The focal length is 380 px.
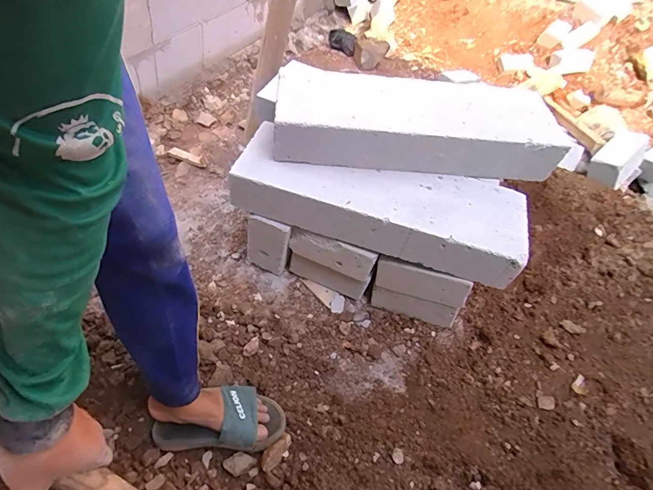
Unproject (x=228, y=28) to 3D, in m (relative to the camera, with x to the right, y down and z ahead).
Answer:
(-0.432, -0.952, 1.643)

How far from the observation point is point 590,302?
1162mm

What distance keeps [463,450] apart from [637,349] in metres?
0.636

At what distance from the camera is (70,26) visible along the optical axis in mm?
183

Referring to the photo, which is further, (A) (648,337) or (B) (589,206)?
(B) (589,206)

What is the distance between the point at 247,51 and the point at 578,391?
191.6 cm

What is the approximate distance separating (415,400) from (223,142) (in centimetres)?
112.2

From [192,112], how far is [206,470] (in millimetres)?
1335

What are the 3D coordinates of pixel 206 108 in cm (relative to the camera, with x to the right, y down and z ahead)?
(-51.2, -57.7, 158.1)

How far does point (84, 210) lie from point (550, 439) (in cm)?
103.0

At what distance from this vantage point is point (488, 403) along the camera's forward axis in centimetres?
91.0

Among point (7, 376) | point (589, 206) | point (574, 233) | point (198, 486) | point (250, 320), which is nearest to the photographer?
point (7, 376)

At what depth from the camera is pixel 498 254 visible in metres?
0.725

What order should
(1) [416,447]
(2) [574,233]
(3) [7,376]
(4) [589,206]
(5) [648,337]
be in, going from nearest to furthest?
(3) [7,376] < (1) [416,447] < (5) [648,337] < (2) [574,233] < (4) [589,206]

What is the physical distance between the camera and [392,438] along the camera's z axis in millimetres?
829

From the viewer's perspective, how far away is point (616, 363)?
1067mm

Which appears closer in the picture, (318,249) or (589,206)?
(318,249)

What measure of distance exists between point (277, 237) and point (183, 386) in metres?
0.367

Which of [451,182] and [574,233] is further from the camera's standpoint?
[574,233]

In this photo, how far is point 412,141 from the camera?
2.549ft

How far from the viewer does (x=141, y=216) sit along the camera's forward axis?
47.3cm

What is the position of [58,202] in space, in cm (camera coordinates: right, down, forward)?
(-18.2, -2.9, 24.6)

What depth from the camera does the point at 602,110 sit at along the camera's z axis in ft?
7.201
